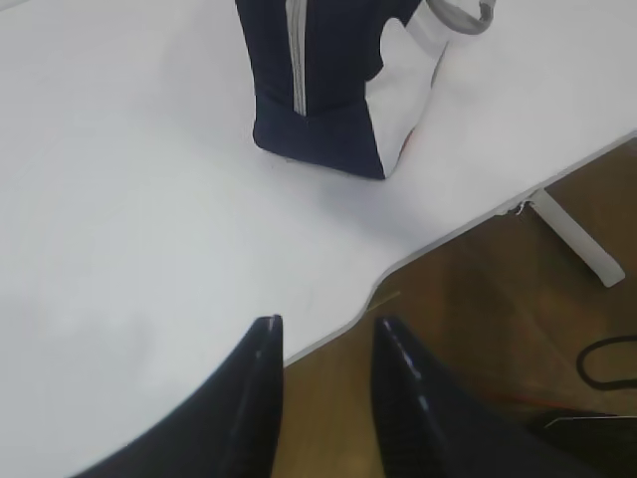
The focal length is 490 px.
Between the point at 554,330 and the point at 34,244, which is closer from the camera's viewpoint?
the point at 34,244

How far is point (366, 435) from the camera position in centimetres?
112.2

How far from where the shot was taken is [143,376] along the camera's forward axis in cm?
38.4

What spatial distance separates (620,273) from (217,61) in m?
1.095

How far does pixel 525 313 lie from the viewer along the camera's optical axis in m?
1.198

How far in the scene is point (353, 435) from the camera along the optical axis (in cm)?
112.4

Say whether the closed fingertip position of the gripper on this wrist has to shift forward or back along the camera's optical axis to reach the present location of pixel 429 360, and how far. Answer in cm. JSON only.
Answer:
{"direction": "back", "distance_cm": 2.6}

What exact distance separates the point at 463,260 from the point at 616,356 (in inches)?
15.60

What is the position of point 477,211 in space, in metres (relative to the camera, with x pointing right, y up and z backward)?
(0.140, 0.010, -0.434)

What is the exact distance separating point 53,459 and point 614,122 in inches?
21.83

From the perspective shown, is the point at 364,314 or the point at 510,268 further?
the point at 510,268

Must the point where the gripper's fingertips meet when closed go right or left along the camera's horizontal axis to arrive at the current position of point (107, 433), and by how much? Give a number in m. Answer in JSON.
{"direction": "left", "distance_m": 0.158}

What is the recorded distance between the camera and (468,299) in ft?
4.060

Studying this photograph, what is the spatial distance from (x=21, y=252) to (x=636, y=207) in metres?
1.396

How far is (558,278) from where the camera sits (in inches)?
48.47

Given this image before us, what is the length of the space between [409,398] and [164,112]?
0.509 metres

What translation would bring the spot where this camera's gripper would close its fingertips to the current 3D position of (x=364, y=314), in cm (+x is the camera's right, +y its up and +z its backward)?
(3.6, -4.5, -29.0)

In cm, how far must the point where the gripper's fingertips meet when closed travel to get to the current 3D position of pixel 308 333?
27.6

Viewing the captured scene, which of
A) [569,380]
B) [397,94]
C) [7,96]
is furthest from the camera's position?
[569,380]

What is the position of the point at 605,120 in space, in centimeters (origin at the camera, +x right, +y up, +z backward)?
(27.4, 9.7, -47.1)

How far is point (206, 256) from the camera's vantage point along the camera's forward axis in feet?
1.428

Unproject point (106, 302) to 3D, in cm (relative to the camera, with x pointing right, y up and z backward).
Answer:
(-18.0, -6.8, -42.0)

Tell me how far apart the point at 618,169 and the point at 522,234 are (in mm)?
345

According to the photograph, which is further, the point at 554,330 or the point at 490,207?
the point at 554,330

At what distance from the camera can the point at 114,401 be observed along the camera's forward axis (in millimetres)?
376

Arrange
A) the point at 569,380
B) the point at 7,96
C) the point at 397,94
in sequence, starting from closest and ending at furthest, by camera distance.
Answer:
the point at 397,94, the point at 7,96, the point at 569,380

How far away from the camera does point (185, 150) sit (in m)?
0.502
